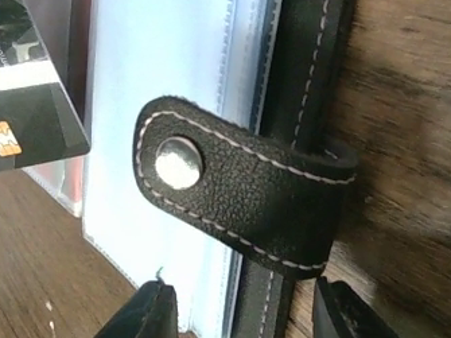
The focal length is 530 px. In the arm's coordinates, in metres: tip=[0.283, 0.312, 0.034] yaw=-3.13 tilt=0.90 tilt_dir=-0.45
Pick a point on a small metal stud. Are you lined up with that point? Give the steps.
Small metal stud: pixel (179, 159)
Going straight down, the gripper lands at: (317, 283)
Offset right in the image: about -0.006 m
Offset up in the image: about 0.028 m
Image right, in the arm's axes = (cos(yaw), sin(yaw)) = (cos(-3.13), sin(-3.13)) = (-1.000, -0.012)
Image up, in the arm's axes = (-sin(yaw), cos(yaw)) = (0.012, -1.000)
Move = offset right * image right + offset up * image up = -0.006 * (-1.000, -0.012) + 0.028 * (0.012, -1.000) = (0.006, -0.028) m
Goal = tip + move = (0.283, 0.312) + (0.006, -0.028) = (0.289, 0.284) m
Length of the move = sqrt(0.006^2 + (-0.028)^2) = 0.029 m
Lined up (within 0.02 m)? 0.029 >= 0.02, so no
